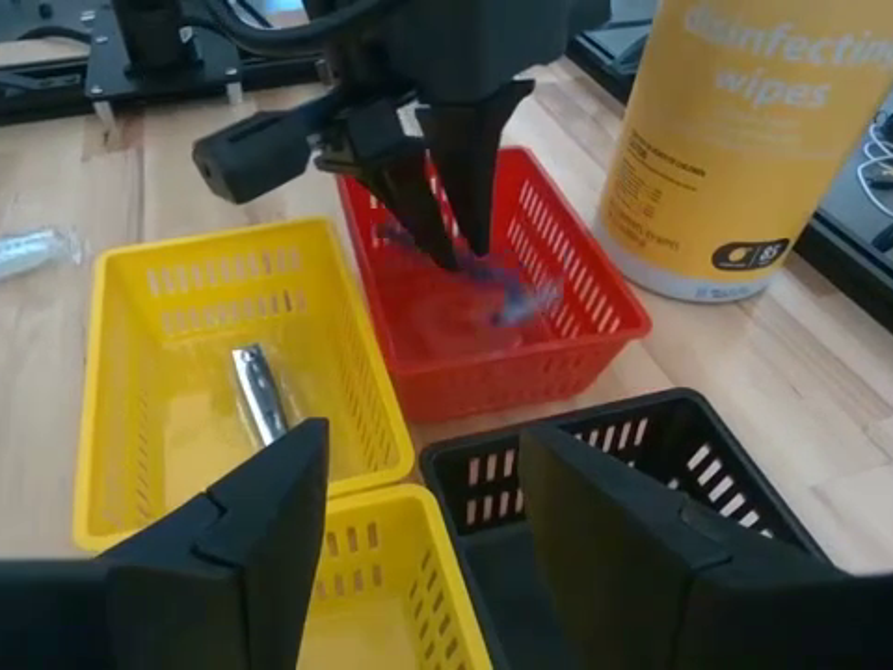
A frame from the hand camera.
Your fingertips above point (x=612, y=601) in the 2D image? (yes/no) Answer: Yes
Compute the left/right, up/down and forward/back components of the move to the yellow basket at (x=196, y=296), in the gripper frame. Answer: Left: 10.6cm, then down: 3.3cm, then forward: 20.1cm
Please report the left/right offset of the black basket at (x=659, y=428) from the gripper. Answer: Right: 9.7cm
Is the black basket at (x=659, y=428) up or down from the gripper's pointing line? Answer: Down
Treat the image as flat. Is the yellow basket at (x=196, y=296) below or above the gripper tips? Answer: Above
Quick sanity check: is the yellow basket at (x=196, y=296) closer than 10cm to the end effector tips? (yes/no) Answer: No
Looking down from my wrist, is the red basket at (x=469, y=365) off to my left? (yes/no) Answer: No
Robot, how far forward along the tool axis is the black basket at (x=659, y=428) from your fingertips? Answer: About 11.0cm
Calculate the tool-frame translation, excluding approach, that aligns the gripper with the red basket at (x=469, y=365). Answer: Right: 2.5cm, then down: 4.1cm
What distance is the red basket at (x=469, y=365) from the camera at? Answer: About 24.5cm
